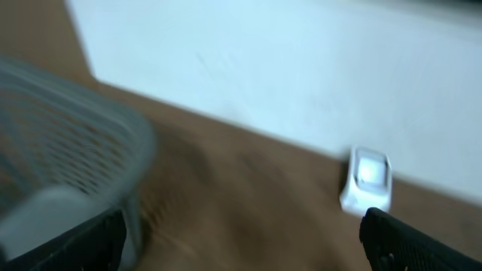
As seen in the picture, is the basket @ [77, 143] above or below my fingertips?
above
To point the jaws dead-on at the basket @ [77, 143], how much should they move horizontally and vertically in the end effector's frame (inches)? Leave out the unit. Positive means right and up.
-9.1, -3.4
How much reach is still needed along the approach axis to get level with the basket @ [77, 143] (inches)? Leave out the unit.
9.1
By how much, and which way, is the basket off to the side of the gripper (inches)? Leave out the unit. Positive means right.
-9.1
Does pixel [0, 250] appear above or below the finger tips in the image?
below
